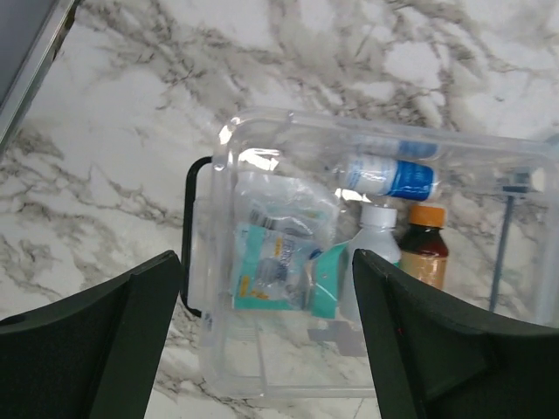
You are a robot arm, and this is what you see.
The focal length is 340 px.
[request] What's the z-distance of pixel 362,303 from the camera?
[reply] 133 millimetres
[request] What's the camera's distance to pixel 28,236?
[reply] 286 millimetres
[request] Quick one: depth of pixel 182,37?
[reply] 283 millimetres
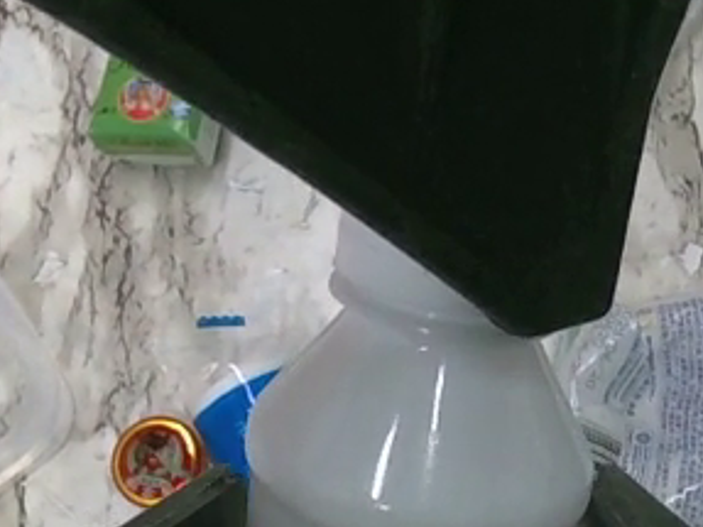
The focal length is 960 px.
[request] What's the z-distance of pixel 307,177 from the camera?
[reply] 81 millimetres
[request] What's the camera's distance to pixel 456,52?
[reply] 78 millimetres
[request] Quick one: depth of pixel 469,432?
[reply] 108 millimetres
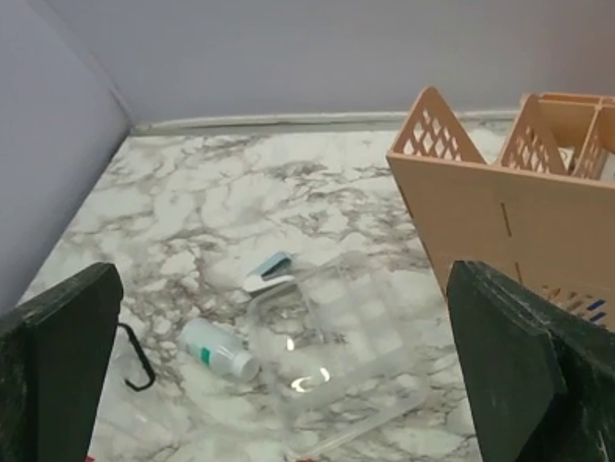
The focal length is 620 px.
[request] What's the z-distance of pixel 19,370 from the camera?
[reply] 96 millimetres
[request] What's the camera's distance to pixel 455,105?
[reply] 839 millimetres
[request] Quick one: depth of pixel 253,142?
[reply] 962 millimetres
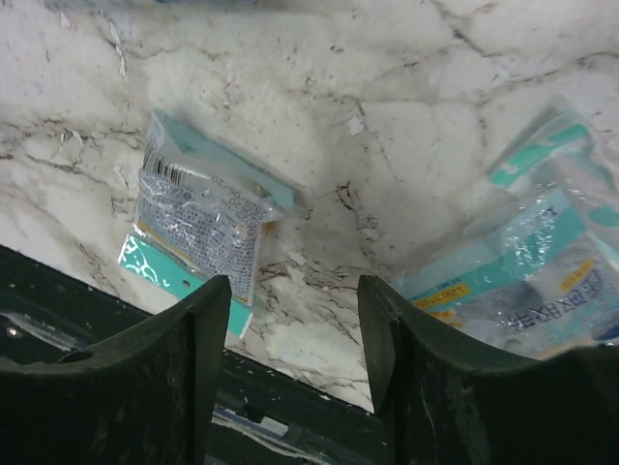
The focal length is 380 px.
[request] What's the z-distance of pixel 378,299 from the camera?
[reply] 111 millimetres
[request] What's the camera's distance to pixel 537,328?
[reply] 151 millimetres
[request] Quick one: depth of pixel 10,180?
[reply] 207 millimetres
